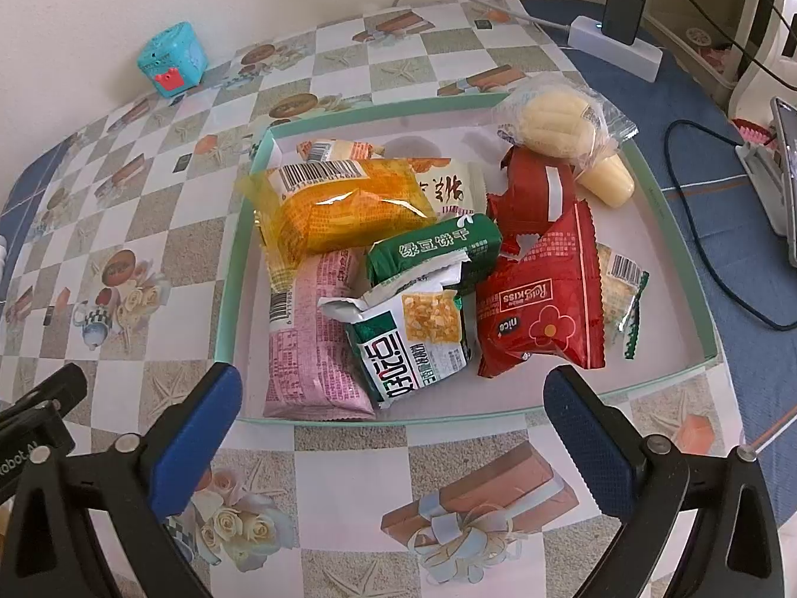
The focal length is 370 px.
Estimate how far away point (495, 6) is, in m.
0.382
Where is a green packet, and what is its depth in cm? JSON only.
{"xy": [404, 326], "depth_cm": 16.0}
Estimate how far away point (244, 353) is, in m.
0.221
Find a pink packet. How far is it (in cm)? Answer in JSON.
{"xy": [312, 369], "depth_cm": 17.4}
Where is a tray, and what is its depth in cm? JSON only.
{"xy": [677, 332], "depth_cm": 17.8}
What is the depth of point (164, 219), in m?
0.303
